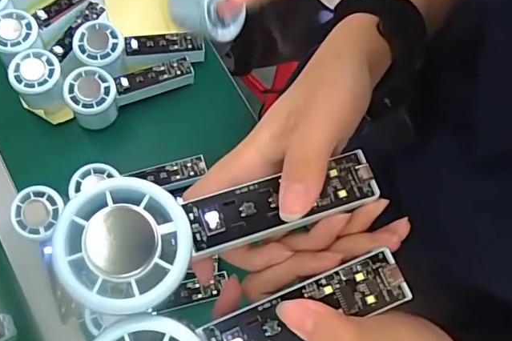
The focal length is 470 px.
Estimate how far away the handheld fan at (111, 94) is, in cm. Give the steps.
Edges: (63, 94), (193, 83)
Actual span ≈ 15.5 cm
Span in the image = √((193 - 63)² + (94 - 83)²) = 130 px
Distance from the camera = focal length · actual span / span in the image = 470 · 15.5 / 130 = 56.0 cm
